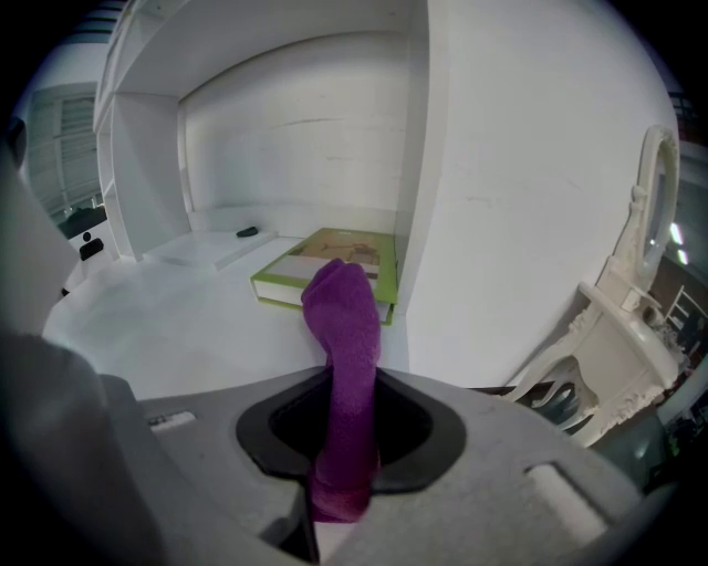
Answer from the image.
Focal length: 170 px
<question>I'm trying to figure out if the surface at <271, 308> or the surface at <429, 392> is closer to the camera. Which? Use a full sentence.</question>
<answer>From the camera's viewpoint, the closer of the surface at <271, 308> and the surface at <429, 392> is the surface at <429, 392>.</answer>
<question>Which object, the surface at <208, 300> or the surface at <416, 205>, has more distance to the camera? Use a full sentence.</question>
<answer>Of the pair the surface at <208, 300> and the surface at <416, 205>, the one farther out is the surface at <208, 300>.</answer>
<question>So how much further back is the surface at <419, 262> than the surface at <344, 315>, then? Use a full sentence.</question>
<answer>The front-to-back separation from the surface at <344, 315> back to the surface at <419, 262> is 36 mm.</answer>
